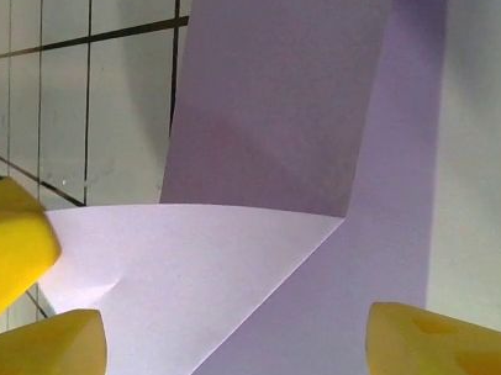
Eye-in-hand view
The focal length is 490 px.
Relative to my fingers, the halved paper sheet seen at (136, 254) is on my left.
